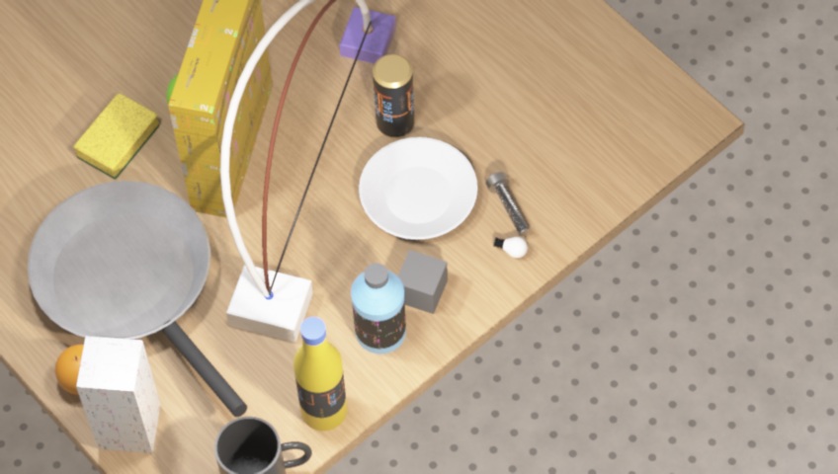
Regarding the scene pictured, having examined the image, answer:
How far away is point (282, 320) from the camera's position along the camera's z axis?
2923mm

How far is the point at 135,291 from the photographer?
299.0 centimetres

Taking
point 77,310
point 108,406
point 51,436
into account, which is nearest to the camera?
point 108,406

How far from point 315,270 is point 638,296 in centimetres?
101.2

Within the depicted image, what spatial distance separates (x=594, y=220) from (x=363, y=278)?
0.37m

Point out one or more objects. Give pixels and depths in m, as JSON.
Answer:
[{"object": "bolt", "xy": [508, 202], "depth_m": 3.025}, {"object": "can", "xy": [393, 95], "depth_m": 3.005}]

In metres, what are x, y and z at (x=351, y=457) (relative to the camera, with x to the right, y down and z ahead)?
(-0.112, 0.365, 3.740)

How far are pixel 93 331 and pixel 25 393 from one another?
89.1 cm

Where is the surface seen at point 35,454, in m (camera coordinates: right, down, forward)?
(-0.636, 0.361, 3.755)

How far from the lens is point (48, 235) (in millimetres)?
3004

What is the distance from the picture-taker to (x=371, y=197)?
9.973 feet

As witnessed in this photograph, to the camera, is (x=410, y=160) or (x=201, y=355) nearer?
(x=201, y=355)

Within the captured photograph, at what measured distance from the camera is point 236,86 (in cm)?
284.9

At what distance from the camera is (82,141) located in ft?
10.09

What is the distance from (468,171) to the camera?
120.09 inches

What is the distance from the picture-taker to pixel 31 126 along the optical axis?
3.12 metres

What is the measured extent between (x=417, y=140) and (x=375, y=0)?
0.26 metres

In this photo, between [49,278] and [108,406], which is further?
[49,278]
